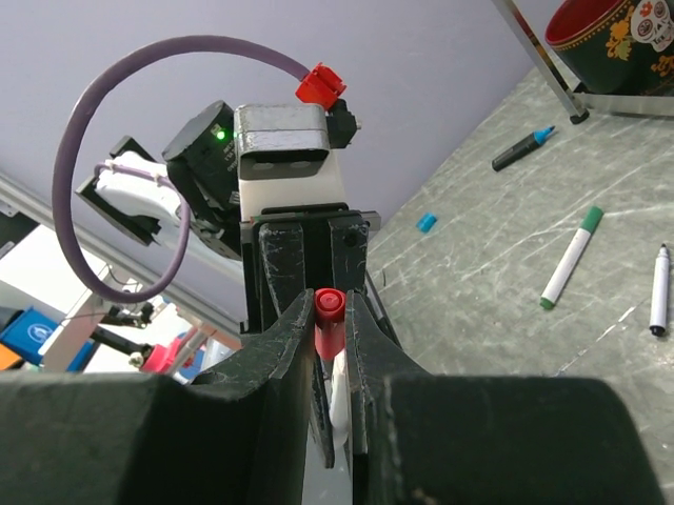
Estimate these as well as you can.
Distance of the surface at (x=229, y=352) from the lens?
1: 42.8 inches
2: 71.9 inches
3: 120.8 inches
Answer: 1: 42.8 inches
Is the distance from the camera to the surface at (x=251, y=288) greater than the distance to the surface at (x=591, y=303)?
1: No
2: Yes
Answer: 1: No
The surface at (x=378, y=262) closer than 20 inches to the lens?
1: Yes
2: No
Answer: 2: No
How much is the distance from the surface at (x=378, y=262) to the surface at (x=562, y=174)?
1: 6.6 inches
2: 13.4 inches
Answer: 2: 13.4 inches
